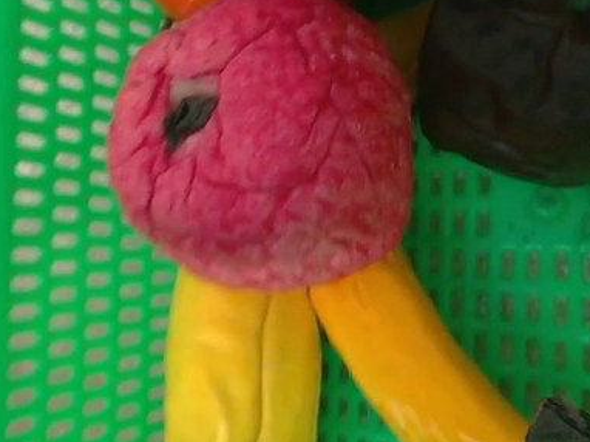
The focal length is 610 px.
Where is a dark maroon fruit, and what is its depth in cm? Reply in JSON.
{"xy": [567, 25], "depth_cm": 11.5}
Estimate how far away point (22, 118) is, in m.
0.149
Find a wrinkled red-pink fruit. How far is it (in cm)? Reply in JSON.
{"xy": [263, 129], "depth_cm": 10.6}
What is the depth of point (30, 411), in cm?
15.1
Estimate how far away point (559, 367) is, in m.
0.158
